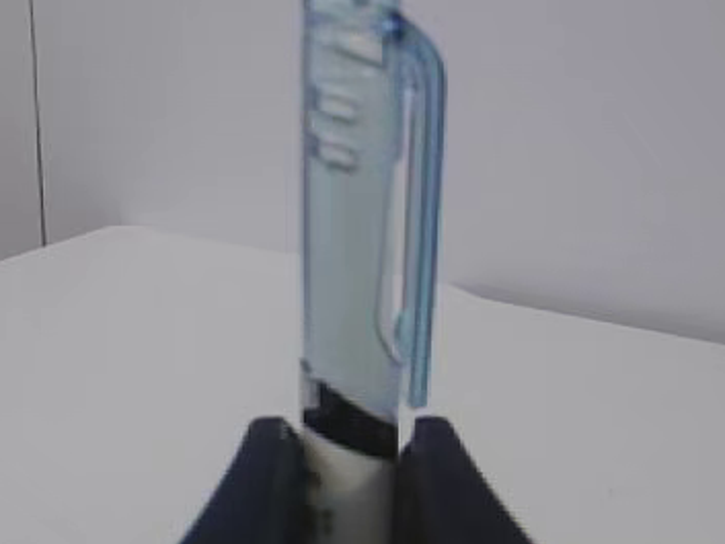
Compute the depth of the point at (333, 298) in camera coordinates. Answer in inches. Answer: 4 inches
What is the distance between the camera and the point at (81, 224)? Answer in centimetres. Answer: 120 centimetres
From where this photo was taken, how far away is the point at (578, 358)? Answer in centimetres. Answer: 80 centimetres
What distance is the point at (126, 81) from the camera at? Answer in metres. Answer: 1.11 metres
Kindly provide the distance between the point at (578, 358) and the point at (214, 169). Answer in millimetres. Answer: 472 millimetres
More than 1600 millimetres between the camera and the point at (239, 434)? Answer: nope
